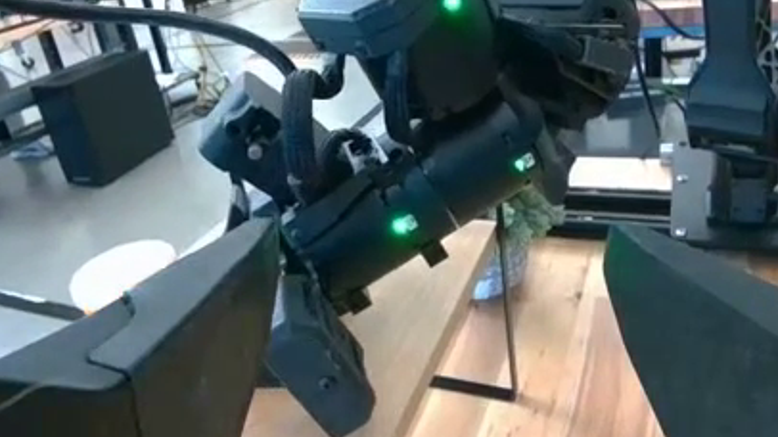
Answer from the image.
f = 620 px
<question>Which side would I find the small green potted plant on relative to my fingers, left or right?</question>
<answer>Right</answer>
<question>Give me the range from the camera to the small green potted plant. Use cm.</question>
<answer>Around 51.6cm</answer>
